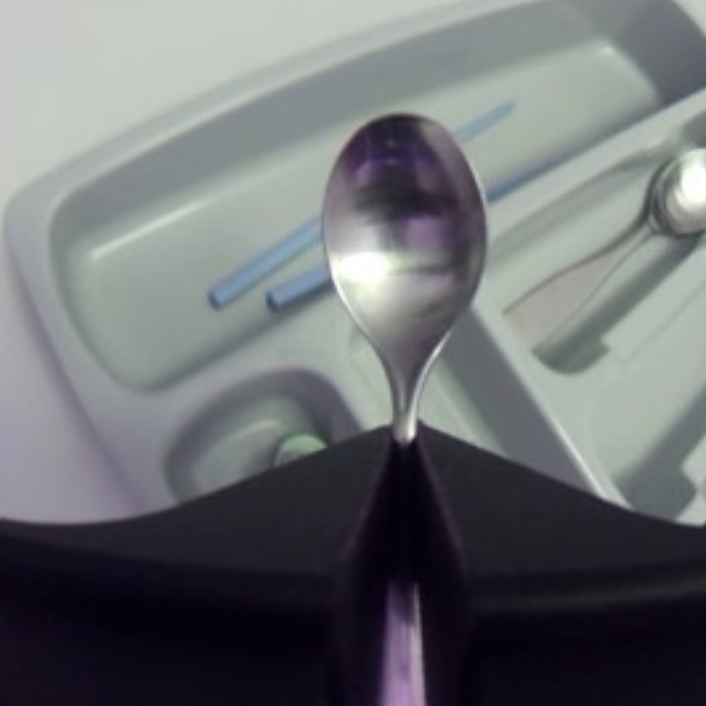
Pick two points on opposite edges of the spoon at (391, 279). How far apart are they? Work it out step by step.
Real span: about 2.6 cm
Edges: (332, 287), (485, 268)
Span in the image = sqrt((485 - 332)^2 + (287 - 268)^2) = 154 px
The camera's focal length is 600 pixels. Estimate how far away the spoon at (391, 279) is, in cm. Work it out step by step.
Distance = focal length * real span / span in the image = 600 * 2.6 / 154 = 10.1 cm
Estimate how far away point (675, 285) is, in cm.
25.8
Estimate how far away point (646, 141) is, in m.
0.242
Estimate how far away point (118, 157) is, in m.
0.177
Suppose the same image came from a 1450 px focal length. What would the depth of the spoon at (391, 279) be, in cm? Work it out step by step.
Distance = focal length * real span / span in the image = 1450 * 2.6 / 154 = 24.5 cm
